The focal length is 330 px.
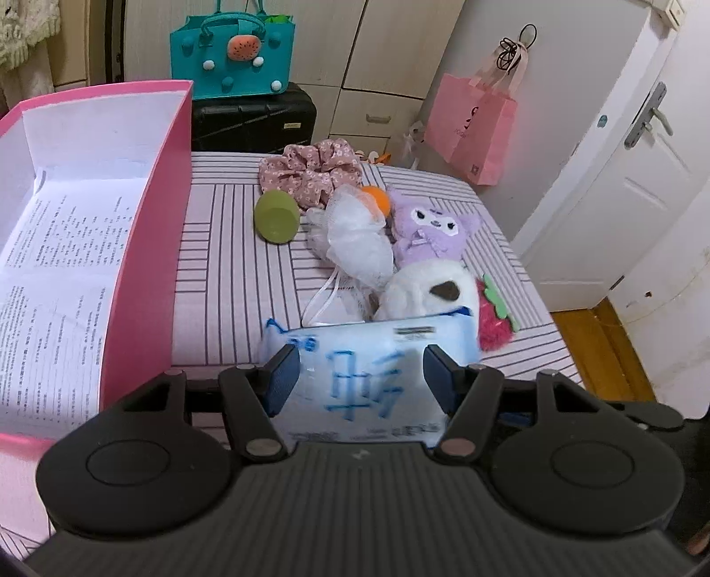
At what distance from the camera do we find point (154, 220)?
0.154 meters

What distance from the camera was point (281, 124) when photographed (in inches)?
30.87

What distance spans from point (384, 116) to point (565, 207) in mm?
719

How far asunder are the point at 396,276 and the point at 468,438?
0.158 m

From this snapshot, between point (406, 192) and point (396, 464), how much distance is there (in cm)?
37.0

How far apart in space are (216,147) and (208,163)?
508 millimetres

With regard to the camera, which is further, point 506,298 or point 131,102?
point 506,298

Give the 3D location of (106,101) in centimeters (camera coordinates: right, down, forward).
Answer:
(-22.8, -15.6, 20.3)

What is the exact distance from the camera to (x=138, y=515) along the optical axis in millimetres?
35

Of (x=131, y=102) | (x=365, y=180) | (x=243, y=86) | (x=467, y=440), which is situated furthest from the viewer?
(x=243, y=86)

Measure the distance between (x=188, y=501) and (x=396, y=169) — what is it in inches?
17.02

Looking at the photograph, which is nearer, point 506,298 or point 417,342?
point 417,342

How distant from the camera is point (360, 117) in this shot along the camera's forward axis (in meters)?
1.101

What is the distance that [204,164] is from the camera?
12.76 inches

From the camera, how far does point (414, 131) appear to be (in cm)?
114.1

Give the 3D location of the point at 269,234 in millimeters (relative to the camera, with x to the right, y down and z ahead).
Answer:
(-74, -33, 269)

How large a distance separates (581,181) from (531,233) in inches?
8.21

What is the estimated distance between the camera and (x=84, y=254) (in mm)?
209

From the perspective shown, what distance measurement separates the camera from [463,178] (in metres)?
0.959

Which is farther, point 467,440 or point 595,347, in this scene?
point 595,347

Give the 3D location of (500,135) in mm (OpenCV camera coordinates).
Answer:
(374, -365, 756)

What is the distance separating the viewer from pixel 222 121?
2.310 feet

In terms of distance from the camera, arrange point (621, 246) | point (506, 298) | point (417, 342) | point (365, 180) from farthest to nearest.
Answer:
1. point (621, 246)
2. point (365, 180)
3. point (506, 298)
4. point (417, 342)
